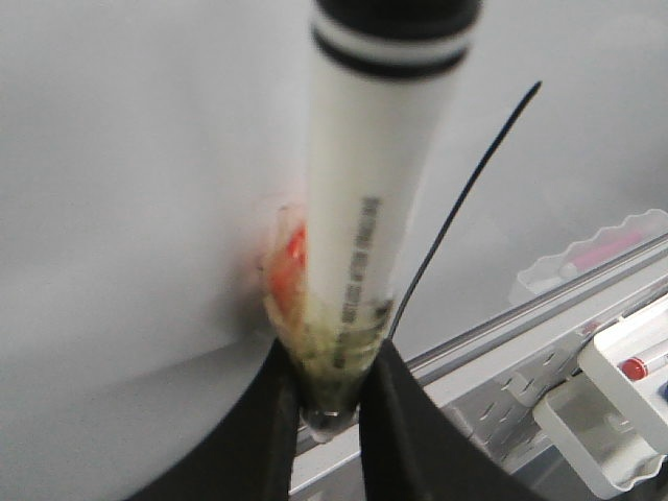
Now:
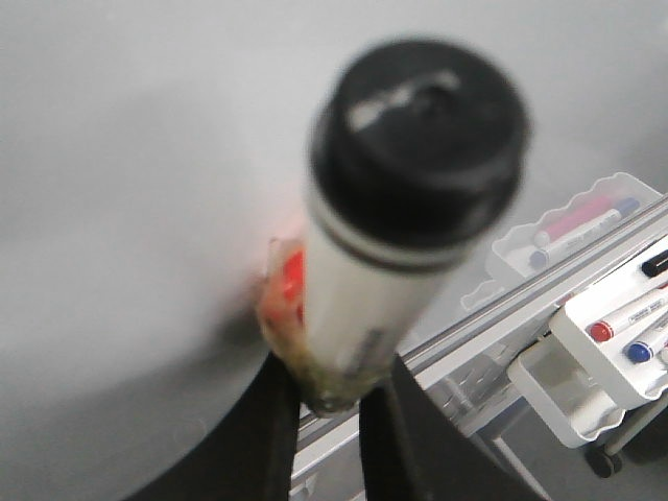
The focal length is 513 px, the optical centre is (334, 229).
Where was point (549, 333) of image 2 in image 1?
[579, 372]
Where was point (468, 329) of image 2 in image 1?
[481, 338]
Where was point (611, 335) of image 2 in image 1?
[645, 373]
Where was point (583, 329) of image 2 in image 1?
[616, 365]
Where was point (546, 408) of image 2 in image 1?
[576, 455]
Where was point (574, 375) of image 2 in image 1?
[607, 419]
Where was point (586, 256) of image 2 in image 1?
[612, 271]
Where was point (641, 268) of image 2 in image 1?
out of view
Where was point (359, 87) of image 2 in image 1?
out of view
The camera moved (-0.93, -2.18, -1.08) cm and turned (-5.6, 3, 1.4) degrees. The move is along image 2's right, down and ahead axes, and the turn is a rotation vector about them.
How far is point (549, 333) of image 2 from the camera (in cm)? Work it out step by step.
Match in image 1: (579, 372)
Lens distortion: small
With the camera's turn undone = (579, 372) rotated by (5.6, -3, -1.4) degrees = (545, 311)
Disparity in y = 311 − 333 = -22 px
Pixels from centre = 311 − 229 = 82 px
Depth = (focal length × move down − pixels from centre × move ahead) ÷ disparity = (513 × (-2.18) − 82 × (-1.08)) ÷ (-22) = (-1118.34 − (-88.56)) ÷ (-22) = -1029.78 ÷ (-22) = 46.8 cm
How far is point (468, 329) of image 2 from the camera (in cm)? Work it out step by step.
Match in image 1: (481, 338)
Lens distortion: small
With the camera's turn undone = (481, 338) rotated by (5.6, -3, -1.4) degrees = (452, 282)
Disparity in y = 282 − 329 = -47 px
Pixels from centre = 282 − 229 = 53 px
Depth = (focal length × move down − pixels from centre × move ahead) ÷ disparity = (513 × (-2.18) − 53 × (-1.08)) ÷ (-47) = (-1118.34 − (-57.24)) ÷ (-47) = -1061.1 ÷ (-47) = 22.6 cm
